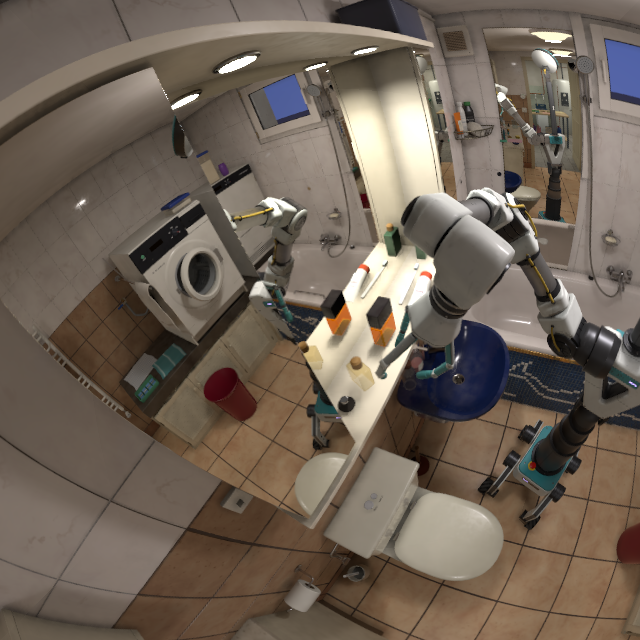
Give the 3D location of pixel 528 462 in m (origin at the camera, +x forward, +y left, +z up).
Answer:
(1.019, -0.969, -0.663)

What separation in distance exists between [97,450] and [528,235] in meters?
0.851

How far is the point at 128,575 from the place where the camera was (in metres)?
0.301

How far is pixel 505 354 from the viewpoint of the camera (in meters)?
1.046

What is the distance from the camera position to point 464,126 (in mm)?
1179

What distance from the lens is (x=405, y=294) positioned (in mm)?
798

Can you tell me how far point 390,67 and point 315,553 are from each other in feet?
5.235

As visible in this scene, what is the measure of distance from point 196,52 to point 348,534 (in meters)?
1.218

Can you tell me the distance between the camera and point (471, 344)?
1224mm

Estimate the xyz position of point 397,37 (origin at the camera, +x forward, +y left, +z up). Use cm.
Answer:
(38.4, -15.6, 56.8)

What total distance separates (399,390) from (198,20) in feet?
4.056

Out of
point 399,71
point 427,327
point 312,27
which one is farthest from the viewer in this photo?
point 399,71

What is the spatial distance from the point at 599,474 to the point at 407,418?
135.2cm

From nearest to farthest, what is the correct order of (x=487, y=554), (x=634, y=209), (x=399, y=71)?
(x=399, y=71) < (x=487, y=554) < (x=634, y=209)

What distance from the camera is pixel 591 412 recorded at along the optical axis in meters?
0.643

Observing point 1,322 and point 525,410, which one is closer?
point 1,322

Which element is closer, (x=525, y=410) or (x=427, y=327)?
(x=427, y=327)

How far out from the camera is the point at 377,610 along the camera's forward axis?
39.64 inches

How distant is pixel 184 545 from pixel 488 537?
1.143 metres

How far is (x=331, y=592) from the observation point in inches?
45.35

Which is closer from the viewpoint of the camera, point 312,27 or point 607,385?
point 312,27

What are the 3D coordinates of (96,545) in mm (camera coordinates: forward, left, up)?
(263, 343, -346)

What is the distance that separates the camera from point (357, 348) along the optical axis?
730 mm
